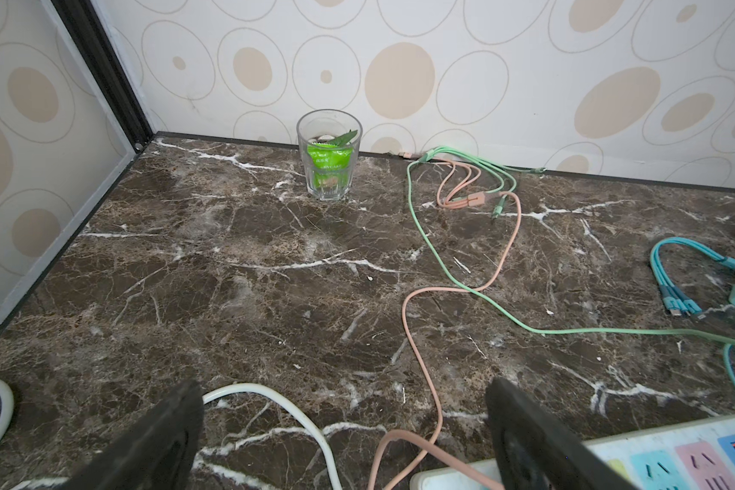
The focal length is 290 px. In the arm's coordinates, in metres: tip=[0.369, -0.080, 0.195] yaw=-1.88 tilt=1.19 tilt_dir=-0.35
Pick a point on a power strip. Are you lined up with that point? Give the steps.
Power strip: pixel (643, 453)
Going straight down, the gripper lands at: (325, 458)
Offset right in the image ≈ 0.249 m
Offset up in the image ≈ 0.000 m
Image right, in the arm's axes = (cos(yaw), sin(yaw)) = (cos(-1.88), sin(-1.88)) = (-0.304, -0.953)
Image up, in the arm's axes = (-sin(yaw), cos(yaw)) = (0.953, -0.304)
Move = offset right · image right + offset up · image up = 0.249 · (-0.304, -0.953) + 0.000 · (0.953, -0.304) = (-0.076, -0.237) m
Goal = tip + move = (0.369, -0.080) + (-0.076, -0.237) = (0.293, -0.317) m
Length of the move = √((-0.076)² + (-0.237)²) = 0.249 m
Lined up (within 0.02 m)? 0.249 ≥ 0.02, so no
